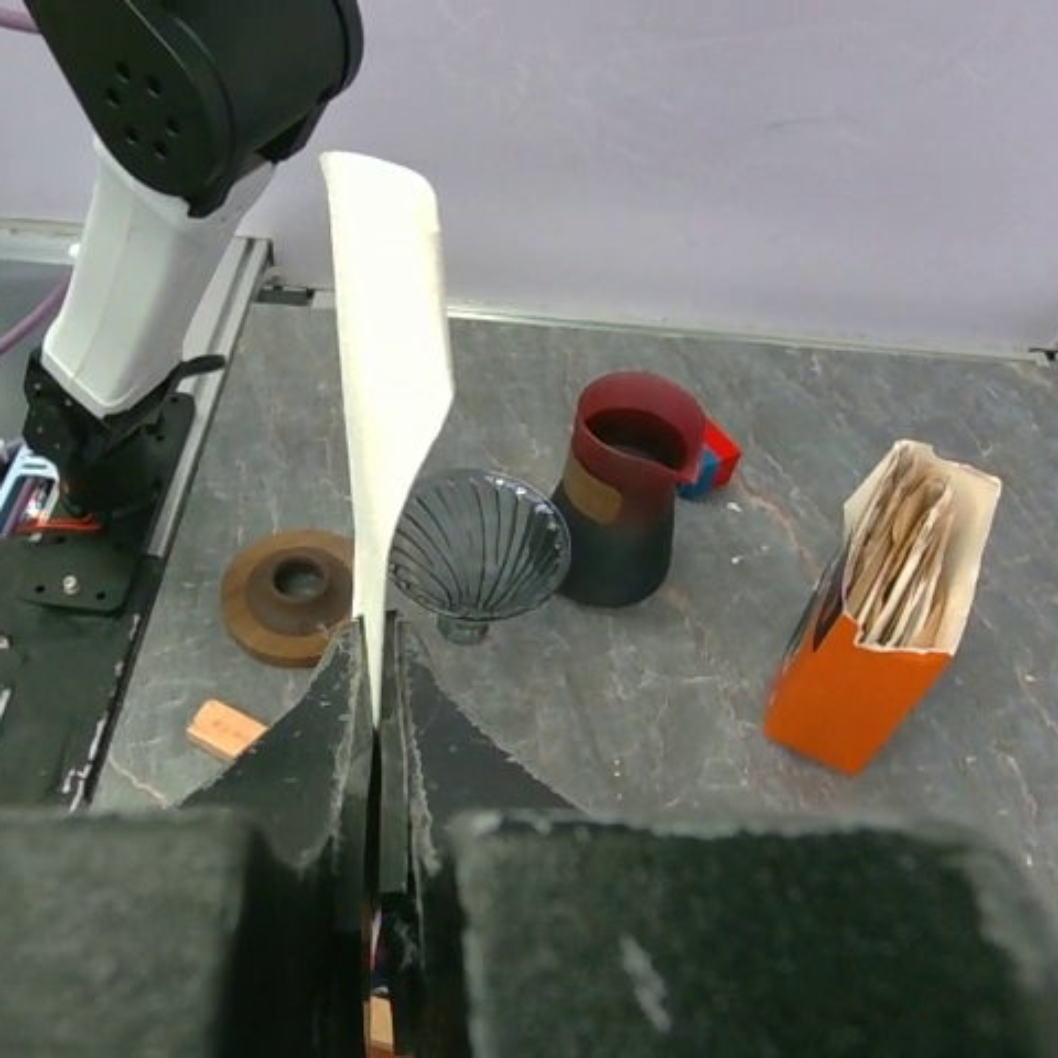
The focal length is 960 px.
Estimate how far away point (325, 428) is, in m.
0.712
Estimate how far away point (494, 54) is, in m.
0.710
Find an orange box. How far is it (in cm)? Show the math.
Location: (851, 684)
Edge pixels: (826, 763), (946, 462)
Apparent size = sqrt((946 - 826)**2 + (763 - 462)**2) = 324 px
Actual size ~ 17.9 cm
Depth = focal length * actual size / apparent size = 960 * 17.9 / 324 = 53.0 cm
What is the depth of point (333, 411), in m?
0.722
